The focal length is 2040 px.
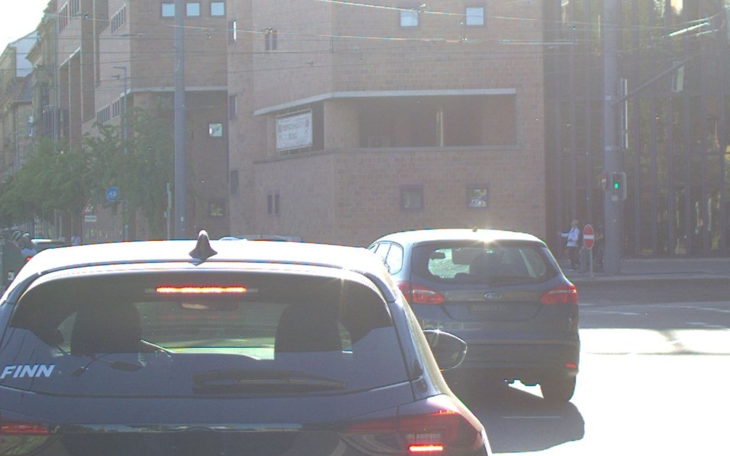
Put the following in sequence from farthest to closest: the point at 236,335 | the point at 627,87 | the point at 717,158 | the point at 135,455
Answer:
the point at 717,158, the point at 627,87, the point at 236,335, the point at 135,455

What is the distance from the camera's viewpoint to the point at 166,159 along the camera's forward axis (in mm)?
78358

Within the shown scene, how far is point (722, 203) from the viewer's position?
72.6 metres

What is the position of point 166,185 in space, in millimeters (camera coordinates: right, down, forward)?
(-7571, -1635, 77760)

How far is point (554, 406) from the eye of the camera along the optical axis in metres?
16.9

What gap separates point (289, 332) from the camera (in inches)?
216

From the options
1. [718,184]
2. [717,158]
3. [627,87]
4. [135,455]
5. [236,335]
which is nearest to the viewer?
[135,455]

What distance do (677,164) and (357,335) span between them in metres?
68.5

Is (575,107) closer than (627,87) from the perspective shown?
No

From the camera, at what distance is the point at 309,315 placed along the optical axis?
5800 millimetres

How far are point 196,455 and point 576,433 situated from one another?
989 centimetres

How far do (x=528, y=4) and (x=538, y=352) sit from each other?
59511 millimetres

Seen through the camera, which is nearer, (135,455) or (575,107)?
(135,455)

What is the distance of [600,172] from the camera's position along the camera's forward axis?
76.2 m

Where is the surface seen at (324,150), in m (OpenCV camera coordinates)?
(-1.55, -2.95, 78.21)

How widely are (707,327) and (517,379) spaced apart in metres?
14.1

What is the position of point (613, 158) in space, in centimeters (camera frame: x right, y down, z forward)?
(922, -256, 7591)

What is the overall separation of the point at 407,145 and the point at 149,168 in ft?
35.2

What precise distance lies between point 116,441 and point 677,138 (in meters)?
69.1

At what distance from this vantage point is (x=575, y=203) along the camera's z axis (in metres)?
75.0

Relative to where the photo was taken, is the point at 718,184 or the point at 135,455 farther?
the point at 718,184

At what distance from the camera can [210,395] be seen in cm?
534

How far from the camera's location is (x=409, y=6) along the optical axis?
74.7 meters
